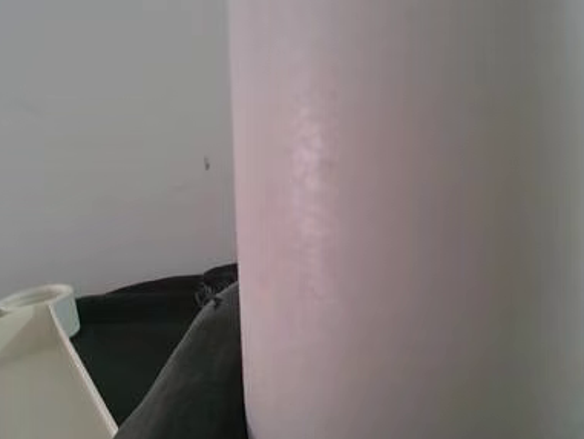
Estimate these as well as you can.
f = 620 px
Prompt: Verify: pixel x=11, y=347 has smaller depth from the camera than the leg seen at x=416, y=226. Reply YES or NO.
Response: NO

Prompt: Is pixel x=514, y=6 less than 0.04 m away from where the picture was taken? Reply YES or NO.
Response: NO

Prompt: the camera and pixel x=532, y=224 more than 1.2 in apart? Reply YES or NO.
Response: YES

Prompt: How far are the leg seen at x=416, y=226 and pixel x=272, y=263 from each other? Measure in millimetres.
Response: 15 mm

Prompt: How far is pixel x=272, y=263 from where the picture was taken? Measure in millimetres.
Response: 60 mm

